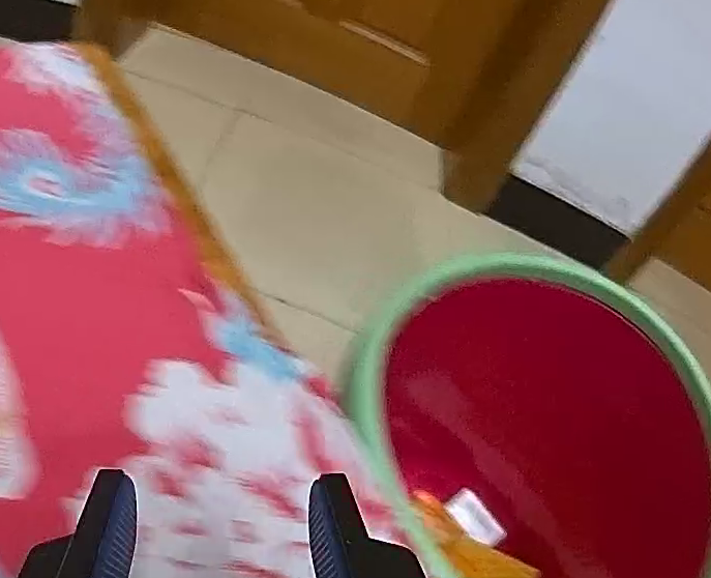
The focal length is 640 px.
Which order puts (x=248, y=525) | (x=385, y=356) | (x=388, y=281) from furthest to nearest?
(x=388, y=281) > (x=385, y=356) > (x=248, y=525)

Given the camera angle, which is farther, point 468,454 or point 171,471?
point 468,454

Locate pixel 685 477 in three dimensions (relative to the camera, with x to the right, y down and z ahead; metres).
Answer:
(0.214, 0.112, 0.355)

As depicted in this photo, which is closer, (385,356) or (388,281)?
(385,356)

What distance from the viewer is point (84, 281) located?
226mm

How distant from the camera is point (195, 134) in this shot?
123.9cm

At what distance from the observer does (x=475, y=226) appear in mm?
1413

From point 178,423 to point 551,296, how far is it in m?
0.269

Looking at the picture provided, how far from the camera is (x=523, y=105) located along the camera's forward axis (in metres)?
1.251

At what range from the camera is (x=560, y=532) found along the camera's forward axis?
1.522ft

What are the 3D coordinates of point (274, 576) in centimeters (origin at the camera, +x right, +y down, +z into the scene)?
(-2.2, 8.9, 18.3)

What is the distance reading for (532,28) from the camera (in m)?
1.220

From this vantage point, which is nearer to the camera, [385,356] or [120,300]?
[120,300]

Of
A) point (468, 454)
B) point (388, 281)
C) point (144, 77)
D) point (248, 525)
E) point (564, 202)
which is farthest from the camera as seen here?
point (564, 202)

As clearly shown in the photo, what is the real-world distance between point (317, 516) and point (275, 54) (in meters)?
1.518

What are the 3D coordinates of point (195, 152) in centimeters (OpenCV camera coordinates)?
(-30.5, -26.7, 119.8)

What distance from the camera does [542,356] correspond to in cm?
42.5

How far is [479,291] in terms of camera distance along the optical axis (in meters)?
0.383

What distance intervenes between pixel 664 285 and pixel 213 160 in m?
1.252

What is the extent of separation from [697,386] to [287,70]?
4.434 ft

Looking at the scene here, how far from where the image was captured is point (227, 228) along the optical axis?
1097 mm

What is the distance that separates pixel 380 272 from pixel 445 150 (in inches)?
20.56

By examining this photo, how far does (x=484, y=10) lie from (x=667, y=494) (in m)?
1.236
